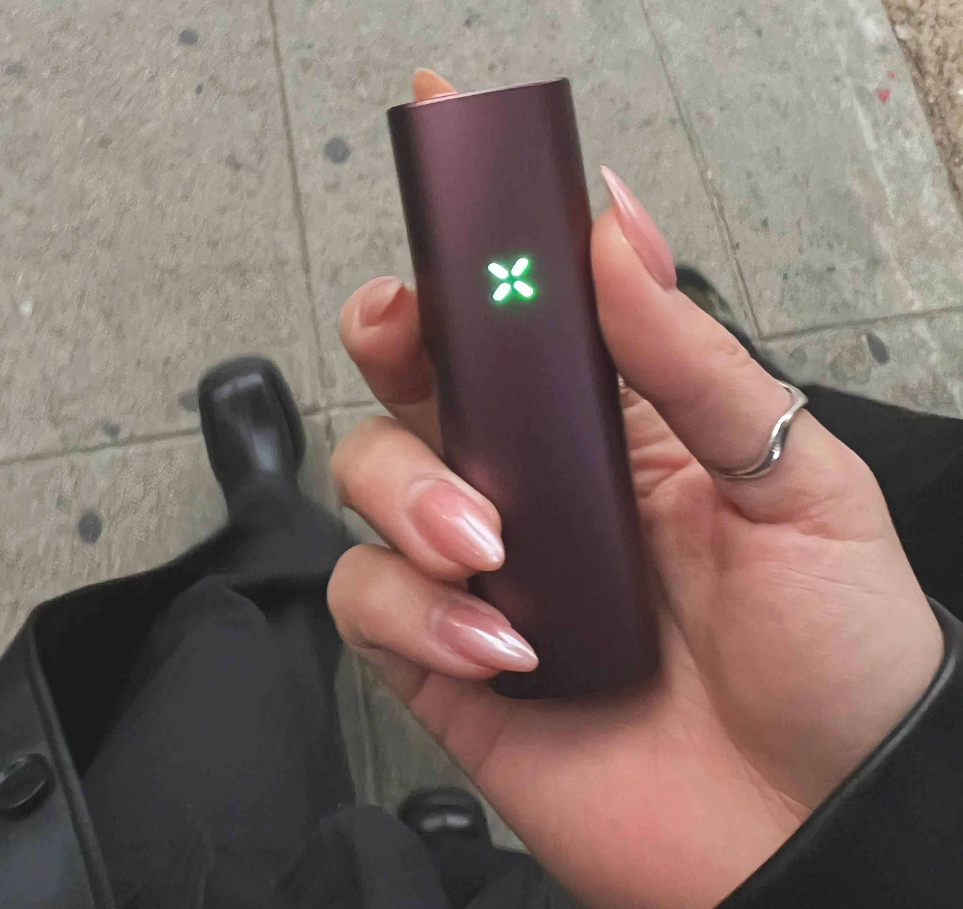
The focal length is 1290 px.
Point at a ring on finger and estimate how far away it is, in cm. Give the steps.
Position in the image: (773, 440)
Opposite edges: (745, 479), (803, 394)
Apparent size = sqrt((803 - 745)**2 + (479 - 394)**2) = 103 px
True size ~ 1.7 cm
Depth = focal length * true size / apparent size = 1290 * 1.7 / 103 = 21.3 cm
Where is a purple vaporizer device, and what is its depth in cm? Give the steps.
Position in the image: (528, 373)
Opposite edges: (470, 93), (590, 690)
Apparent size = sqrt((590 - 470)**2 + (690 - 93)**2) = 609 px
True size ~ 9.8 cm
Depth = focal length * true size / apparent size = 1290 * 9.8 / 609 = 20.8 cm
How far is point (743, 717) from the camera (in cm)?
22.8
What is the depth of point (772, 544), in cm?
22.4
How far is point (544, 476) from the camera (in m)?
0.208
